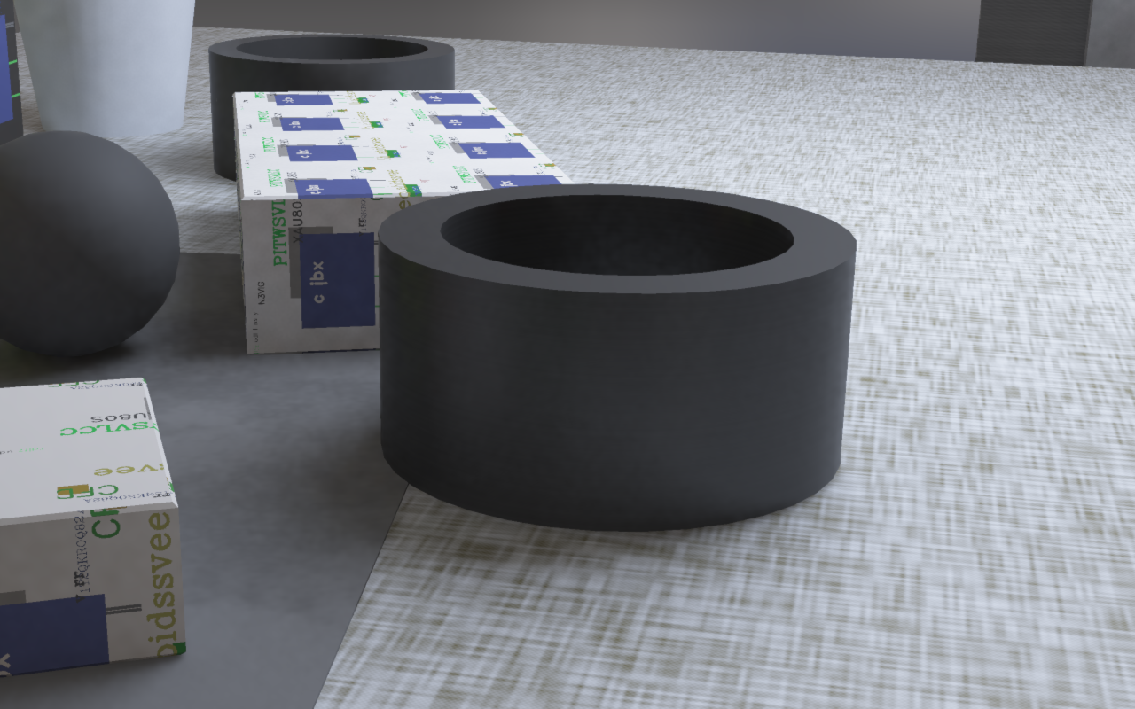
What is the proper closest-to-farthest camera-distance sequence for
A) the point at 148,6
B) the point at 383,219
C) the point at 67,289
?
1. the point at 67,289
2. the point at 383,219
3. the point at 148,6

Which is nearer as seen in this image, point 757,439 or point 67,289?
point 757,439

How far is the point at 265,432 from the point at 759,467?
4.50 inches

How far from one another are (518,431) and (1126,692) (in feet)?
0.392

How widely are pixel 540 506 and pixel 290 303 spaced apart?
4.98 inches

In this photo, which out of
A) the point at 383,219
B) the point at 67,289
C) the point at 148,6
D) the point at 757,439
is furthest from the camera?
the point at 148,6

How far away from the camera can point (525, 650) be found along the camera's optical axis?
0.272 metres

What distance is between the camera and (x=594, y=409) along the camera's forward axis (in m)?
0.311

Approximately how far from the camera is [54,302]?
0.390 m

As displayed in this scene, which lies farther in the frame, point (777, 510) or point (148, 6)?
point (148, 6)

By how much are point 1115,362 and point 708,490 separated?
16.5 centimetres

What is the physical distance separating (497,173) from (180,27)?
1.096ft

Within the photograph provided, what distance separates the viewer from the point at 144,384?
0.315 m

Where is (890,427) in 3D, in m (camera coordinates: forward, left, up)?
(0.381, -0.075, -0.017)

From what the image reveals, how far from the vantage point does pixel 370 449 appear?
358 mm

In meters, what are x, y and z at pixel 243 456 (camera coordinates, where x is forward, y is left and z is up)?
(0.353, 0.070, -0.022)

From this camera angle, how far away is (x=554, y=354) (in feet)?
1.015

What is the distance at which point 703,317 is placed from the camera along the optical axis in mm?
308

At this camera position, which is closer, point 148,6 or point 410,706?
point 410,706

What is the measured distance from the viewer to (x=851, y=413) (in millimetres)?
390

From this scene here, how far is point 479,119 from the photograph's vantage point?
530 mm

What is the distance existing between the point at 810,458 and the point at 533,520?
2.32 inches

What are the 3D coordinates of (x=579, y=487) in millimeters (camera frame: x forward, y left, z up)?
(316, -2, -26)
